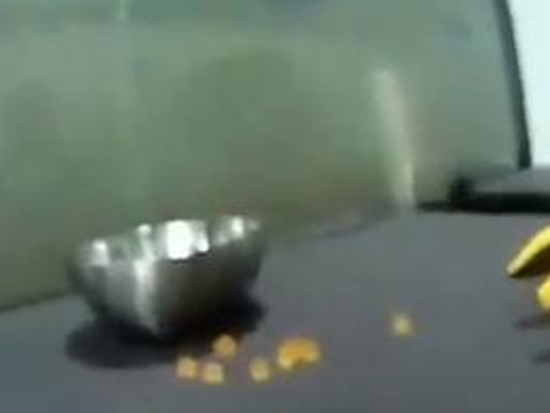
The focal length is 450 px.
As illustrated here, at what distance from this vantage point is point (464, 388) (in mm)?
235

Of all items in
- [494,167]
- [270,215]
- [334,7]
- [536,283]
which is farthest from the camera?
[494,167]

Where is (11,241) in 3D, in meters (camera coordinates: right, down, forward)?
(-0.408, 0.049, 0.603)

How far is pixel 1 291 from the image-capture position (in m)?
0.594

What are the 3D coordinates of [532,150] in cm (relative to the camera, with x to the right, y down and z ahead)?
(101.7, -23.3, 156.1)

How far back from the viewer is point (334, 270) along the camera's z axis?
54.9 centimetres

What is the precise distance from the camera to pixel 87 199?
0.672 m

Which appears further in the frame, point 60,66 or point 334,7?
point 334,7

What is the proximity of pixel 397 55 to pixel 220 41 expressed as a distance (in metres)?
0.513

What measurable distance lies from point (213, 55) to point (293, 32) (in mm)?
203

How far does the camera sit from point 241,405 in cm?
26.3

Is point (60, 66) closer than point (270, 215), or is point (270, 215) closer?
point (60, 66)

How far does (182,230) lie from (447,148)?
938 millimetres

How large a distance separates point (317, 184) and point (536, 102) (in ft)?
3.798

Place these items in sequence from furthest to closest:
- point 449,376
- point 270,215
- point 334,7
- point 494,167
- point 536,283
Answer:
1. point 494,167
2. point 334,7
3. point 270,215
4. point 536,283
5. point 449,376

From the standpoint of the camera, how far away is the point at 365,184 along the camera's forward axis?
100.8 cm

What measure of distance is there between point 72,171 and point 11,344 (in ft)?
1.035

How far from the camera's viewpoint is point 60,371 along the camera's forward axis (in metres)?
0.339

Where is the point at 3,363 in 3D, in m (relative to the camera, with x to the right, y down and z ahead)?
(-0.273, 0.150, 0.363)

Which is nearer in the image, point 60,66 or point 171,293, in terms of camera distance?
point 171,293

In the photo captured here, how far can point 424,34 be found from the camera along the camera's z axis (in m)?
1.154

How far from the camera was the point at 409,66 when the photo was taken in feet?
3.647

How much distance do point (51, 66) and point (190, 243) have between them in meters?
0.393
